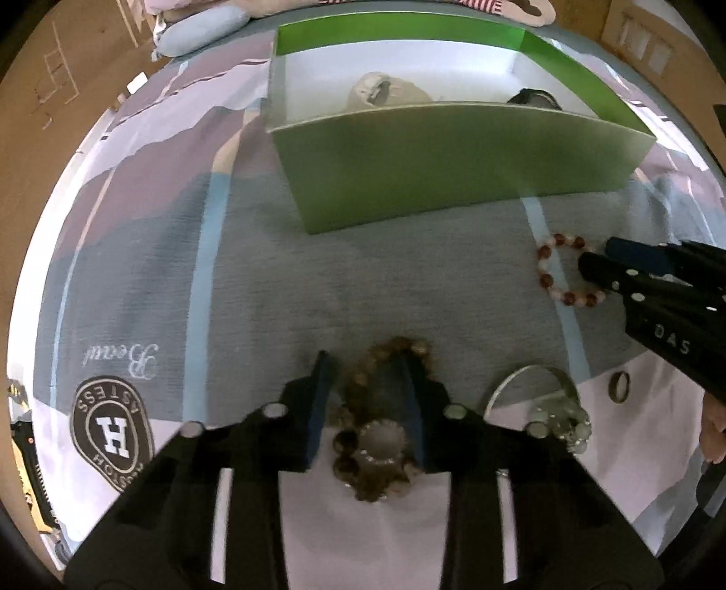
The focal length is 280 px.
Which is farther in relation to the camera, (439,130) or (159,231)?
(159,231)

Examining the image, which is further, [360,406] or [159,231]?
[159,231]

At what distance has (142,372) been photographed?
0.396 ft

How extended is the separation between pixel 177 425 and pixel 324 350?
94mm

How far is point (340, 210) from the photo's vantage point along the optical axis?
0.437 feet

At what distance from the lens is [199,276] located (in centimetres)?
14.3

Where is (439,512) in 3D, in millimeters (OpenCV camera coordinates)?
(34, 102, 93)

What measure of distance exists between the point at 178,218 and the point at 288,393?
0.483 feet

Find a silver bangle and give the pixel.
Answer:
(536,395)

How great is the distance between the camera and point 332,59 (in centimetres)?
19.8

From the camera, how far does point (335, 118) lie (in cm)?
8.4

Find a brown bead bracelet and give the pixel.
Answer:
(399, 346)

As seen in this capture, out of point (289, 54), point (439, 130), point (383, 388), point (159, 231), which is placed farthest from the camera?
point (289, 54)

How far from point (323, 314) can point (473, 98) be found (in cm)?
23.1

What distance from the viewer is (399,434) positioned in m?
0.11

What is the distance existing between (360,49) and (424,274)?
0.760 feet

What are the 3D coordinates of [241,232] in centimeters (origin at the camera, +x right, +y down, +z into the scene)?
(-7.2, -3.3, 15.2)

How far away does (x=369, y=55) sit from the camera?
20.1cm

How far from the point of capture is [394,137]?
9.7 cm

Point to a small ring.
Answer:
[619, 386]
